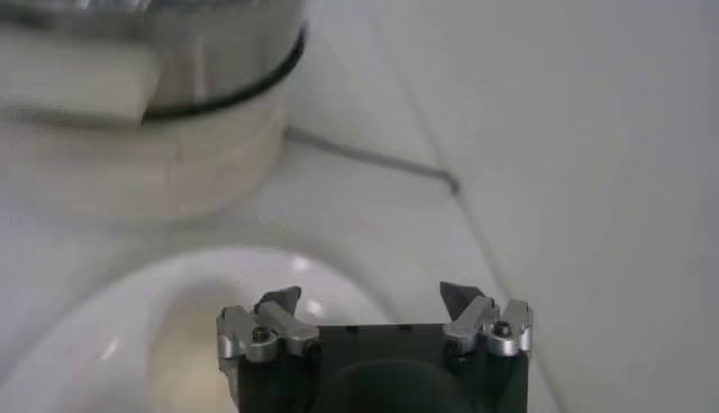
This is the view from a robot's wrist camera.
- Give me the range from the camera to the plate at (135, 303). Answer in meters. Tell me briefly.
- Maybe 0.296 m.
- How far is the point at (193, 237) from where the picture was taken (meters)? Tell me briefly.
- Somewhere near 0.358 m.
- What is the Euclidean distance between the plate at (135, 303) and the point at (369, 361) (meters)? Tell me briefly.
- 0.246 m or so.
